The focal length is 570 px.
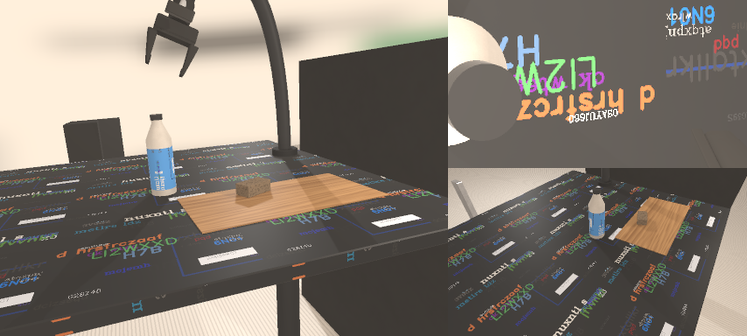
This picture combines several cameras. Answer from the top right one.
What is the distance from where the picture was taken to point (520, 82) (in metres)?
0.435

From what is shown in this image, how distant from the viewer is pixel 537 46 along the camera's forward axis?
0.438 metres

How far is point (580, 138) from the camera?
468 mm

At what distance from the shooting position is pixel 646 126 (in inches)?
19.61
